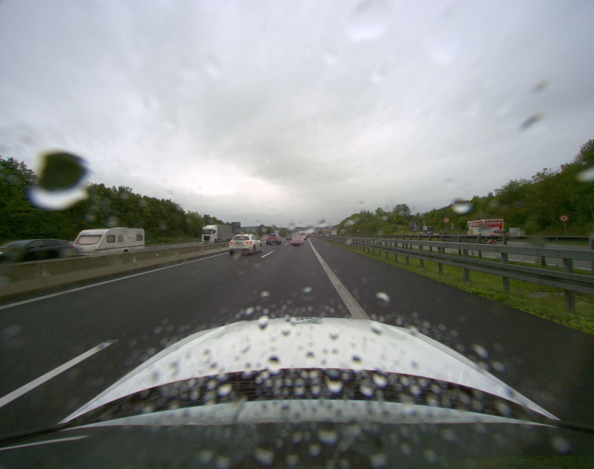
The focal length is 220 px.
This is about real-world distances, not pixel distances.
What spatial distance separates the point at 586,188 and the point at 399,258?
31.3 meters

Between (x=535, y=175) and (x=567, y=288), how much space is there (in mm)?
44980

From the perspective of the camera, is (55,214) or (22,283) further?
(55,214)

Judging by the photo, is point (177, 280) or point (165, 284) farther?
point (177, 280)

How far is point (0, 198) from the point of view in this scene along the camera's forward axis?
1134 inches

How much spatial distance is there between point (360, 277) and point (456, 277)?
3251mm

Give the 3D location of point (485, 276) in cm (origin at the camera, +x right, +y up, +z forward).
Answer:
(697, -164, 840)

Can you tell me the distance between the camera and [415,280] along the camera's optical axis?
7.10 meters

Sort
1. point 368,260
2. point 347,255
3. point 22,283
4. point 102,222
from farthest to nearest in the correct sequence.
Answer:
1. point 102,222
2. point 347,255
3. point 368,260
4. point 22,283

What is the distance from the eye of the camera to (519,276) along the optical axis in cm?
488

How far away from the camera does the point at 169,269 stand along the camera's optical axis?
402 inches

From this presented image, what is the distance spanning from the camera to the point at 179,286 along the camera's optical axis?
6786 millimetres

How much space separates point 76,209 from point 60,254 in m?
31.5

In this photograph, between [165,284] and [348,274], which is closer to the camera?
[165,284]

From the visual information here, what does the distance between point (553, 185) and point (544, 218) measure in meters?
5.16

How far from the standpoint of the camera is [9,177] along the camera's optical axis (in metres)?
27.8

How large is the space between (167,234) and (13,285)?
62809 millimetres

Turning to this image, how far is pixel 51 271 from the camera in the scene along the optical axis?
690cm

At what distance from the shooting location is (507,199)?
55.3 m

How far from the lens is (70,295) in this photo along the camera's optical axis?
230 inches

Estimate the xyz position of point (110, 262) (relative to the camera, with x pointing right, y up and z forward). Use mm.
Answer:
(-7706, -1165, 8978)

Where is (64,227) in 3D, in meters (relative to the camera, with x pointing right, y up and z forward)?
(-34.84, 0.77, 32.65)

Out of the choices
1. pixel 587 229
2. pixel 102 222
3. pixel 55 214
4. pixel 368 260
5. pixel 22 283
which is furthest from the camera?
pixel 102 222
